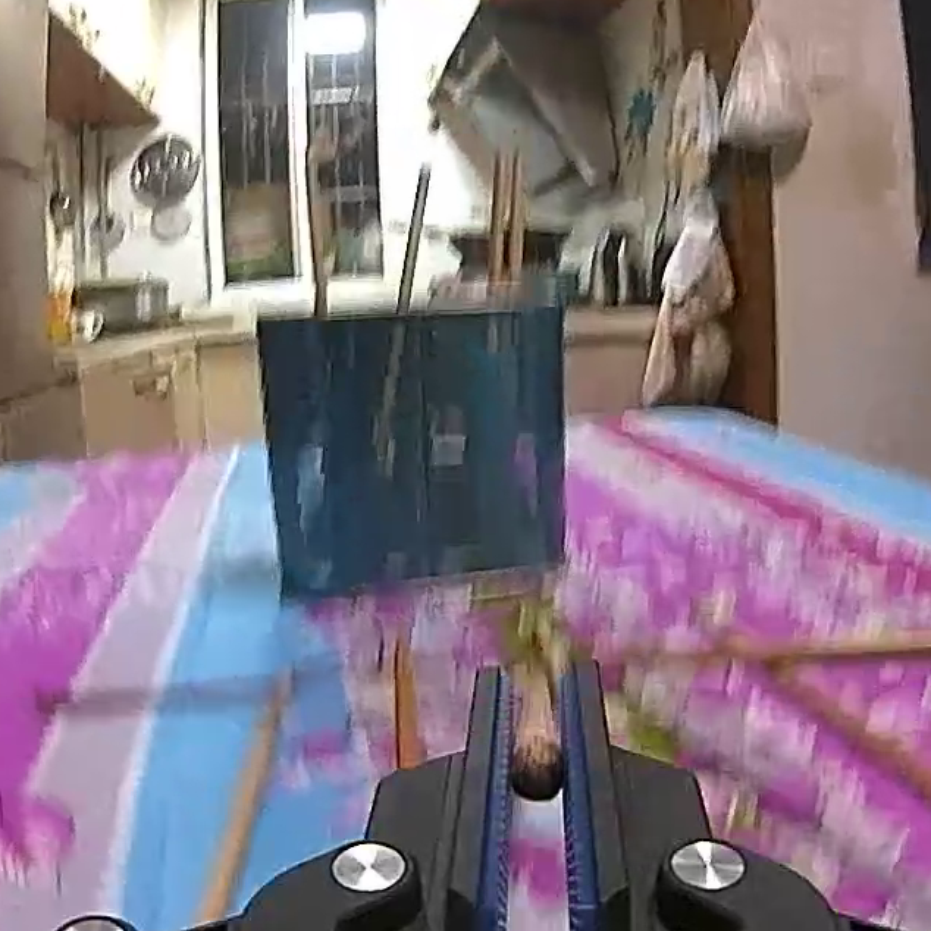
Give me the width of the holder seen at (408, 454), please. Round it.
The holder seen at (408, 454): about 14 centimeters.
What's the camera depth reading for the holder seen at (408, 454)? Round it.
Somewhere near 41 centimeters.
